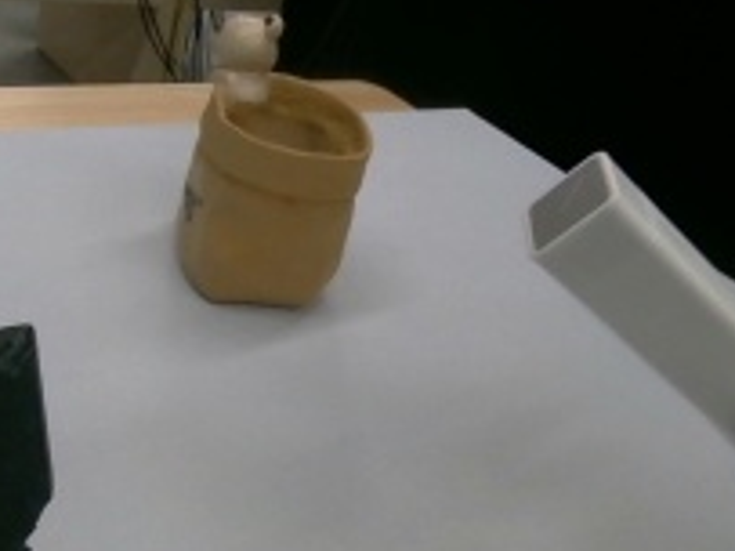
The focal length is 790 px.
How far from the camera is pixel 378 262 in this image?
393 millimetres

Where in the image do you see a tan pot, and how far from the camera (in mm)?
(273,201), 296 mm

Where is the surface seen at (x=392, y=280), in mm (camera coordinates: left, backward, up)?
(-11, -384, -3)

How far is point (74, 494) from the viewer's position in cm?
22.5

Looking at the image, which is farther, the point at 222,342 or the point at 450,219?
the point at 450,219

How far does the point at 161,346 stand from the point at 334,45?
1231 millimetres

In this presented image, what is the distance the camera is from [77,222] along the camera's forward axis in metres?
0.342

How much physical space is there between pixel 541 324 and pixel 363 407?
0.130m

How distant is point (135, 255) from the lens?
13.18 inches

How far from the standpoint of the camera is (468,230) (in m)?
0.456

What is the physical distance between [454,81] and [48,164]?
1.250m

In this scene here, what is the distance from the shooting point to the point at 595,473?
309 millimetres

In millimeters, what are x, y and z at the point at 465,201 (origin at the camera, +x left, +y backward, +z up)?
(-58, -487, 45)

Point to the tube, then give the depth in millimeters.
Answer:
(642, 280), 149 millimeters

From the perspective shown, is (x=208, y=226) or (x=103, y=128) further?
(x=103, y=128)

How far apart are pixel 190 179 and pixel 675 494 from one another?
0.755 ft

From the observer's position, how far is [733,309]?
157mm

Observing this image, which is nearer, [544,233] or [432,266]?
[544,233]

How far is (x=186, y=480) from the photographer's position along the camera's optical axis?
24.2cm
